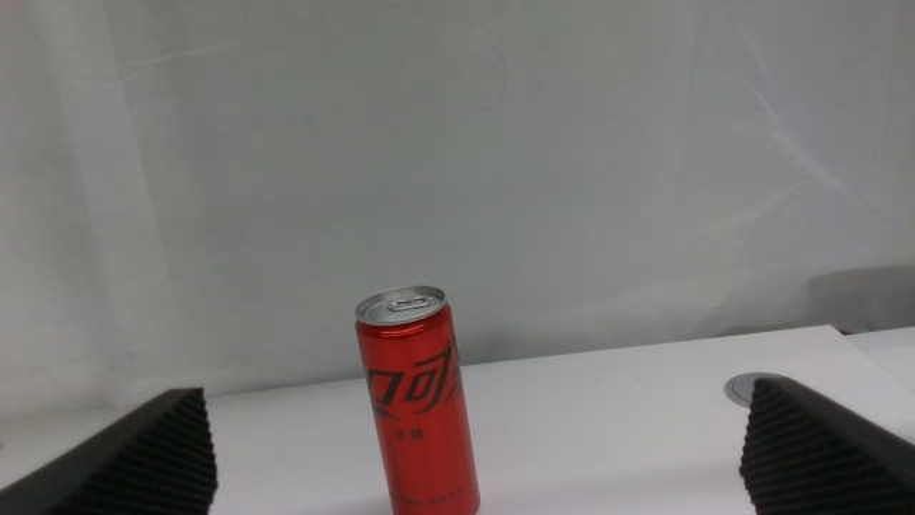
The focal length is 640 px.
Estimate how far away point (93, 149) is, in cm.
55.4
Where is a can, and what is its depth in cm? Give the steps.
Location: (418, 408)
Endpoints: (373, 410), (464, 397)
Span in the image = √((464 - 373)² + (410 - 397)²) = 92 px
Physical span ≈ 5.3 cm
Depth = focal length × physical span / span in the image = 640 × 5.3 / 92 = 36.9 cm
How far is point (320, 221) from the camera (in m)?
0.586
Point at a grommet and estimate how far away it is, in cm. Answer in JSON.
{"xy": [741, 386], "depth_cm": 50.9}
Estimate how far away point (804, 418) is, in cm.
10.0
